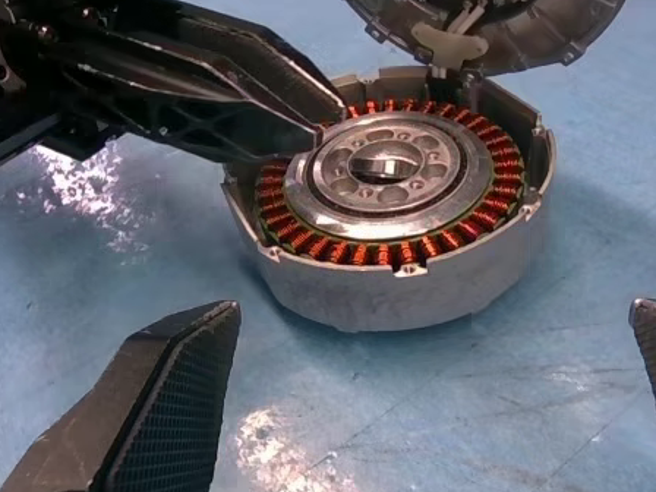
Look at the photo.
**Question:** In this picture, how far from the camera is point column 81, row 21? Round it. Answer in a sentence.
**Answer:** The estimated depth of point column 81, row 21 from the camera is 6in.

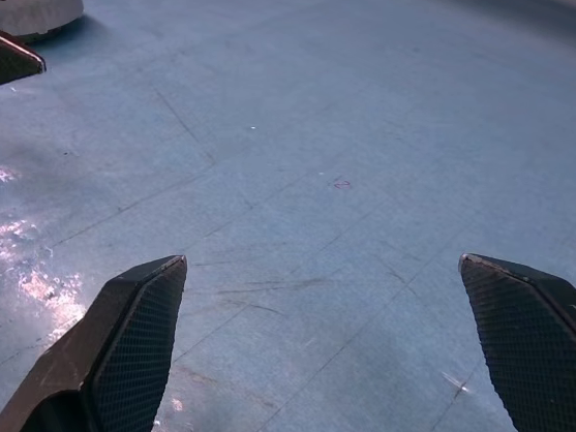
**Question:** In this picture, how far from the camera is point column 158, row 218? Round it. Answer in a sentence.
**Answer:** The estimated depth of point column 158, row 218 from the camera is 7in.

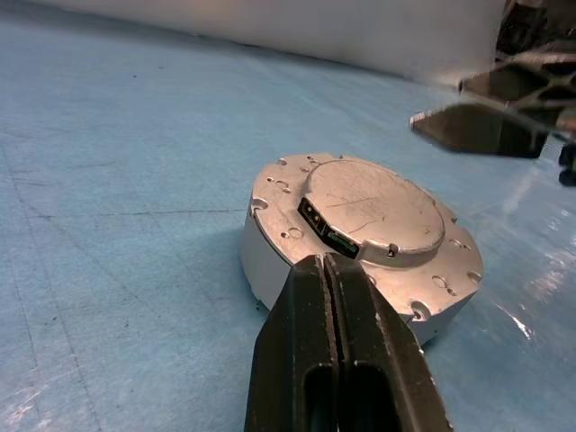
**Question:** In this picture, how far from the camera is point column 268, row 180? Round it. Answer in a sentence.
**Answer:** The estimated depth of point column 268, row 180 from the camera is 6in.

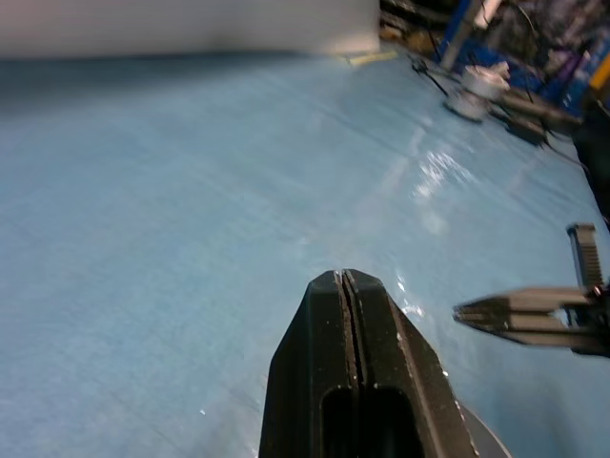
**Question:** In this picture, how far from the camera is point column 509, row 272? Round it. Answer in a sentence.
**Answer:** The estimated depth of point column 509, row 272 from the camera is 15in.

